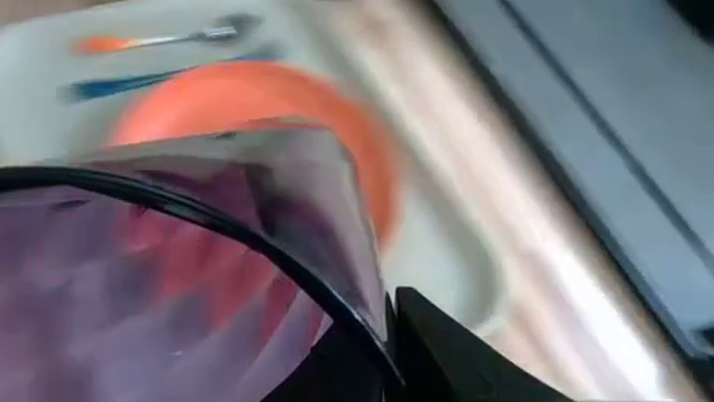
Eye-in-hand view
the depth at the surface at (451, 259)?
Approx. 18.5 inches

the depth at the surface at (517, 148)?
Approx. 22.2 inches

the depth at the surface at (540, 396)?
Approx. 2.4 inches

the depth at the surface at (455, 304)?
Approx. 17.6 inches

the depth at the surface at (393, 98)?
Approx. 21.7 inches

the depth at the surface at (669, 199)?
Approx. 53.4 inches

